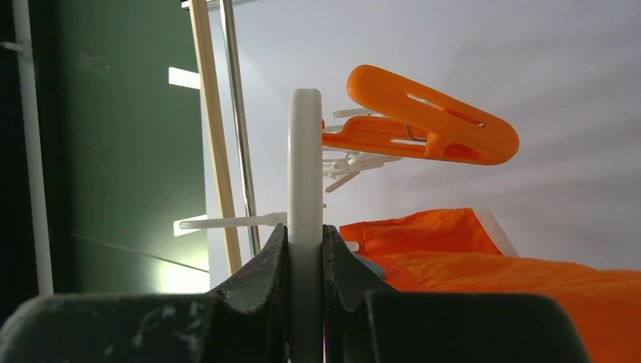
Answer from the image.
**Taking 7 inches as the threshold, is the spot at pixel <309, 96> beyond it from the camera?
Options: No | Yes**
No

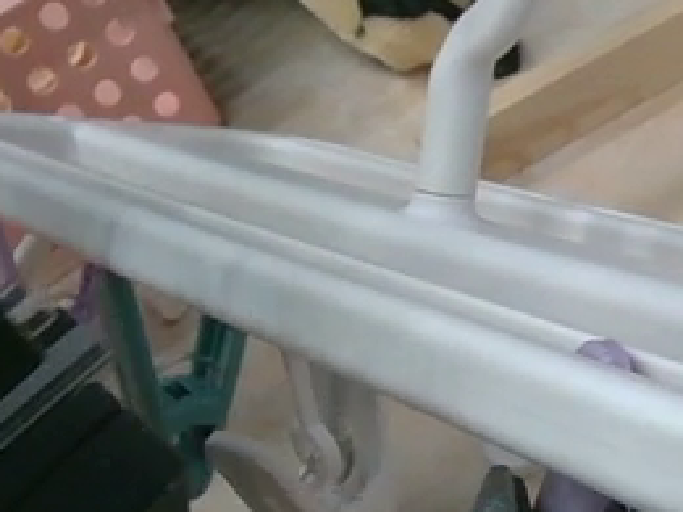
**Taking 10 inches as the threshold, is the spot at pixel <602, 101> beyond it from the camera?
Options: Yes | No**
Yes

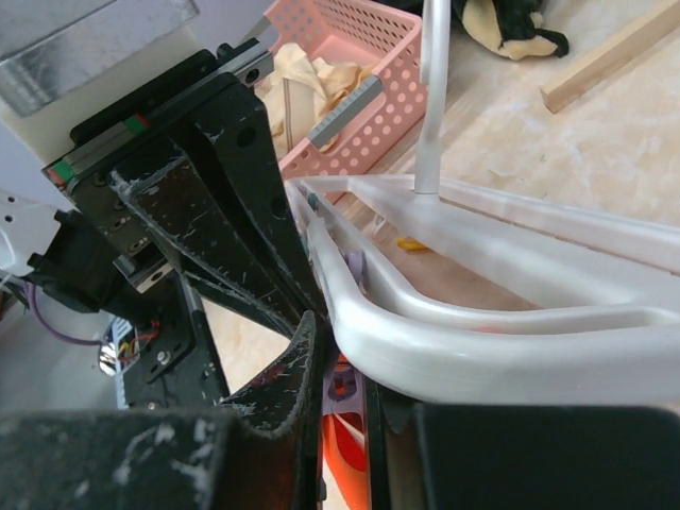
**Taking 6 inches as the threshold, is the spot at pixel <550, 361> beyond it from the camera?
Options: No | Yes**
No

